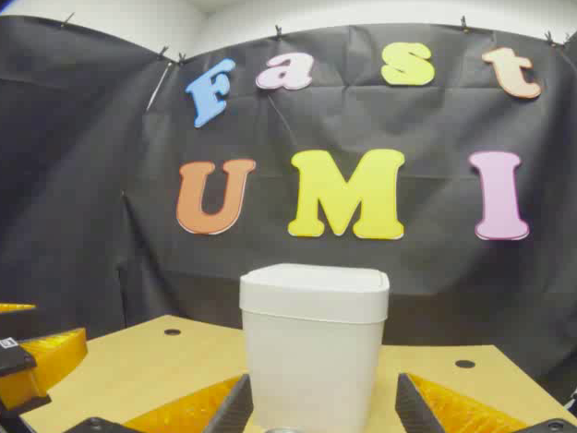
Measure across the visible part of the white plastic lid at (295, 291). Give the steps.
Actual span ≈ 18.7 cm
Edges: (240, 288), (387, 297)
Span in pixels = √((387 − 240)² + (297 − 288)²) = 147 px
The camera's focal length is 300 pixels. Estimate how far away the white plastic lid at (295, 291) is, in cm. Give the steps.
Depth = focal length × actual span ÷ span in pixels = 300 × 18.7 ÷ 147 = 38.2 cm
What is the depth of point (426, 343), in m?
0.84
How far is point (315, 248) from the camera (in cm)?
89.9
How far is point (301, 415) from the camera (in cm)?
38.2
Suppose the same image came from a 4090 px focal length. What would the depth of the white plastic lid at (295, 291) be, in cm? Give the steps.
Depth = focal length × actual span ÷ span in pixels = 4090 × 18.7 ÷ 147 = 520.3 cm
